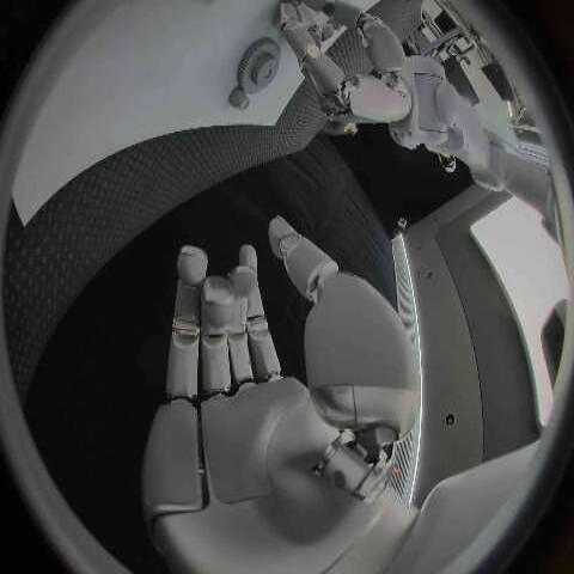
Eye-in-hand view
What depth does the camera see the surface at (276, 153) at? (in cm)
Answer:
43.1
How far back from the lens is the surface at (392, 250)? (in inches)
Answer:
94.3
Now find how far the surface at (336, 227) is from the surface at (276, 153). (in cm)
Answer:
110.7
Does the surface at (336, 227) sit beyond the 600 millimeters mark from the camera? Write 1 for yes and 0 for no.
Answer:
1
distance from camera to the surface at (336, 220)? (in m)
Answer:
1.422
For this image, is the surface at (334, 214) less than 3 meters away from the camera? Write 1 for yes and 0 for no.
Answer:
1
